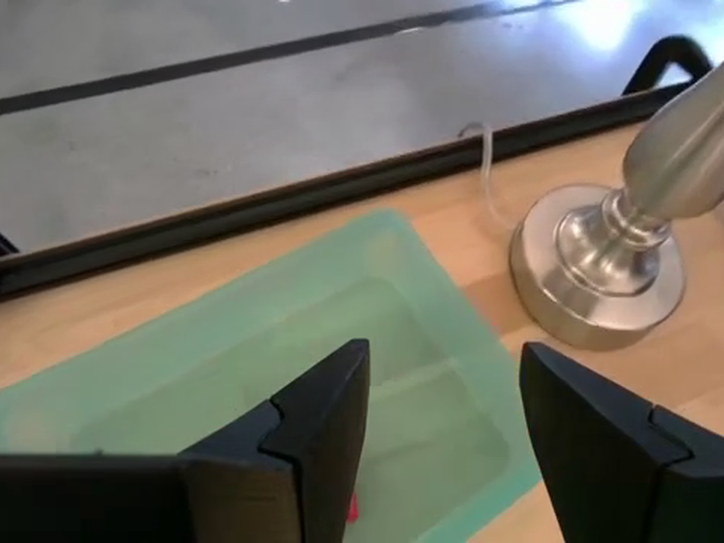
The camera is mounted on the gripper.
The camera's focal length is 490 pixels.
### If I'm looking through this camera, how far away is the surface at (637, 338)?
34 cm

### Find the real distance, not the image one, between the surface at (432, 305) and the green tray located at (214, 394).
15 cm

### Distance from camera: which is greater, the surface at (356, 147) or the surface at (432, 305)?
The surface at (356, 147)

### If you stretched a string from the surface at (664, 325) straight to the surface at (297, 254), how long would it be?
28 cm

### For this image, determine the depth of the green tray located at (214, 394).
32 cm

